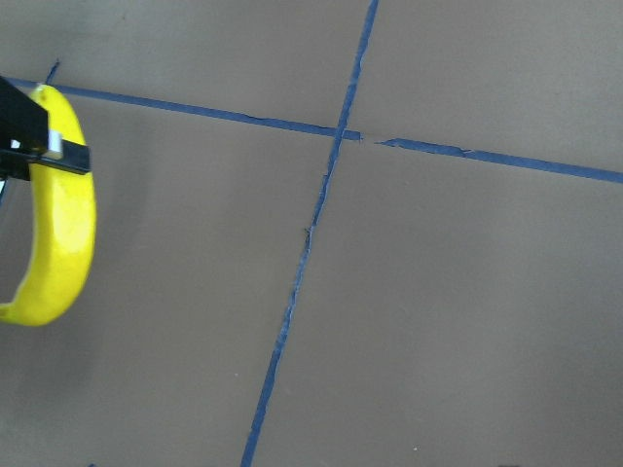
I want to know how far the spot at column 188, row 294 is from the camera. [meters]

0.475 m

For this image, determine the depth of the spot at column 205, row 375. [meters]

0.451 m

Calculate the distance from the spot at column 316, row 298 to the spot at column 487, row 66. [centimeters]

29.2 cm

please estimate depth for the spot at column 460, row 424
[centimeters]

39.1 cm

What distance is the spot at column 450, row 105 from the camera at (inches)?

18.1 in

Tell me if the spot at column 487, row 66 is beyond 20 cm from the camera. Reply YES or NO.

YES

